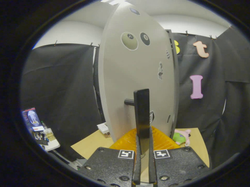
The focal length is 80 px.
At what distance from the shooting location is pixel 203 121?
0.661 meters

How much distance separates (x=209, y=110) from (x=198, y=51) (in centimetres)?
86.9

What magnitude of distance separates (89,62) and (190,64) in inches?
55.22

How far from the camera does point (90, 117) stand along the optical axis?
1.149 meters

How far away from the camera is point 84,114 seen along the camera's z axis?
3.583 ft

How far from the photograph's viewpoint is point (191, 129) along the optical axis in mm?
646

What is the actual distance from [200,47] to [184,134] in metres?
1.161

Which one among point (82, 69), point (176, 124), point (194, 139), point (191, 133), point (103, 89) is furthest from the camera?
point (82, 69)

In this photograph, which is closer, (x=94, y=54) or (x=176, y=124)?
(x=176, y=124)

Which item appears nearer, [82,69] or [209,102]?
[209,102]

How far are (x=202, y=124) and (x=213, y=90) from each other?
0.548 m

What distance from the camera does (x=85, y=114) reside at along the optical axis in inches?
43.51

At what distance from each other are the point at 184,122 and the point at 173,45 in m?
1.029

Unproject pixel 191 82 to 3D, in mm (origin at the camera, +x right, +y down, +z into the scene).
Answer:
(723, -148, 705)

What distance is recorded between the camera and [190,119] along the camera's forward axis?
2.522ft

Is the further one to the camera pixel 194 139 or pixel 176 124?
pixel 176 124

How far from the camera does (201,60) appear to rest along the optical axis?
0.575m

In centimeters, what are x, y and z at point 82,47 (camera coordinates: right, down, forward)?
(-75.5, -84.8, 102.3)

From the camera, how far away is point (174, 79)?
1.151ft

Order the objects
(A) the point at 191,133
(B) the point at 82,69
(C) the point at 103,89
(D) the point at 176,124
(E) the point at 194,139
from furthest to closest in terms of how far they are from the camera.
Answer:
(B) the point at 82,69, (D) the point at 176,124, (A) the point at 191,133, (E) the point at 194,139, (C) the point at 103,89

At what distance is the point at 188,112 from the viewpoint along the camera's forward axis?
77.4 cm

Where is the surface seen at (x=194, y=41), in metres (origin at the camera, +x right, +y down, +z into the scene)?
(0.799, -0.777, 0.544)

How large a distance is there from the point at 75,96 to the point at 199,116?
167.2cm
